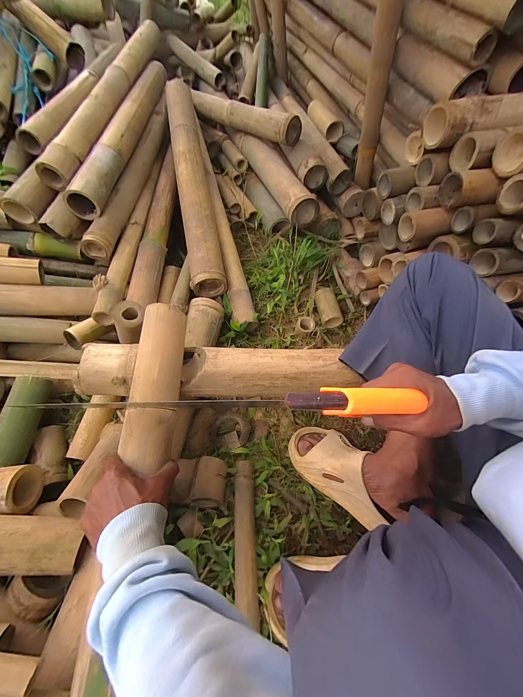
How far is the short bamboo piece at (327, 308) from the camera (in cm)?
73.6
